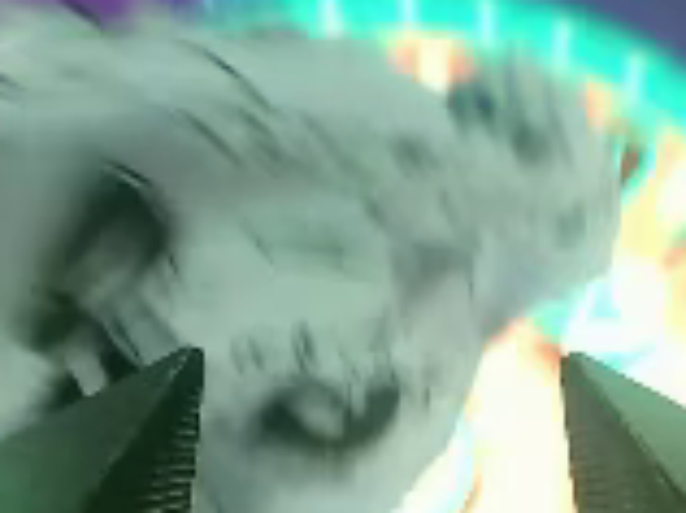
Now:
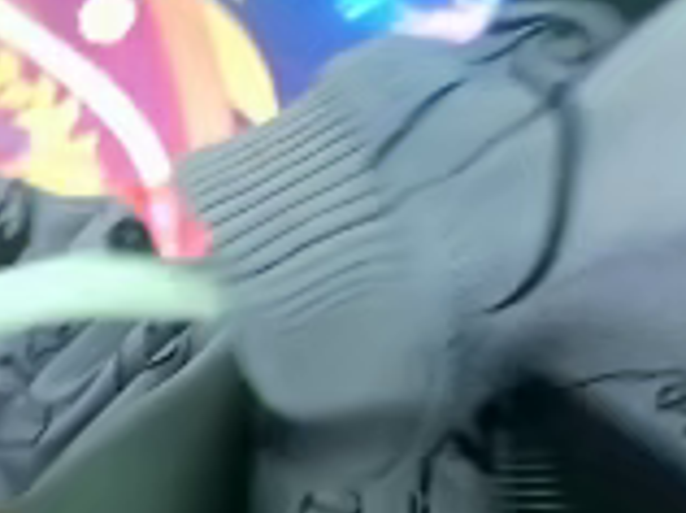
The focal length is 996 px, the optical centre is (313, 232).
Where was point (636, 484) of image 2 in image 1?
on the gripper
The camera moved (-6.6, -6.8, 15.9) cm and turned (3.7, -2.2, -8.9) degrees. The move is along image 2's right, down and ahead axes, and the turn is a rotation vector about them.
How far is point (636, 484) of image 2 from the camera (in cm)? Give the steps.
Match in image 1: it moves with the camera, so can't triangulate
Estimated depth ≈ 11.8 cm
